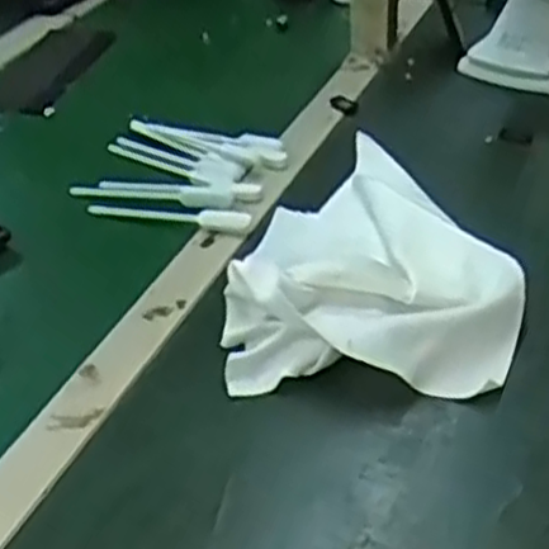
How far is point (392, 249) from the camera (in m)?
0.620
